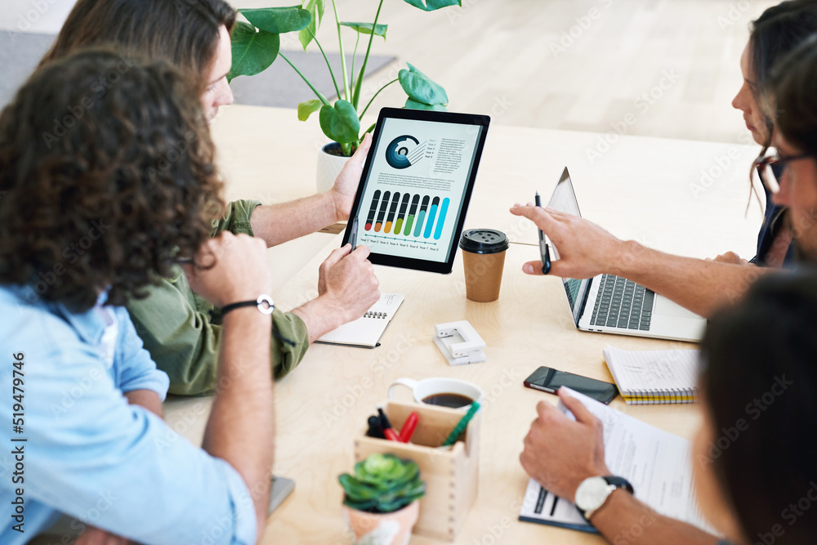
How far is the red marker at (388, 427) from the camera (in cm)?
89.7
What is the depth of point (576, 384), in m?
1.20
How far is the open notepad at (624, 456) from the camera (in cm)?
98.2
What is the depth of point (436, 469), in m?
0.88
